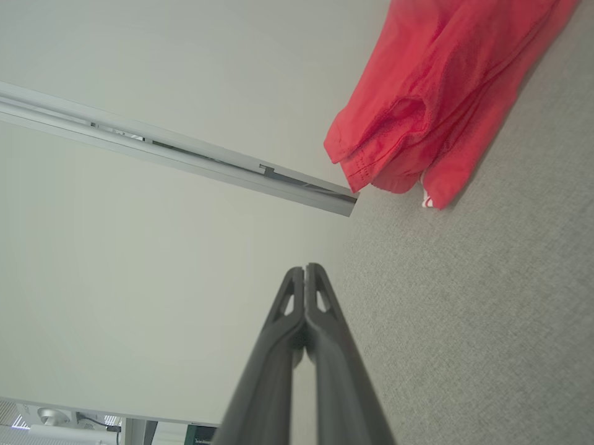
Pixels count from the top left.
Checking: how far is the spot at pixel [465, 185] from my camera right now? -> 230 mm
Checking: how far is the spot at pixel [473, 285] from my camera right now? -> 191 mm
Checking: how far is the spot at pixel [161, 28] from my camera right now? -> 613 mm
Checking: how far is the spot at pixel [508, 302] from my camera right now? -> 164 mm
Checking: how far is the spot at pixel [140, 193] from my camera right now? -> 726 mm
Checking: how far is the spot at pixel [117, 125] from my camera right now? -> 670 mm
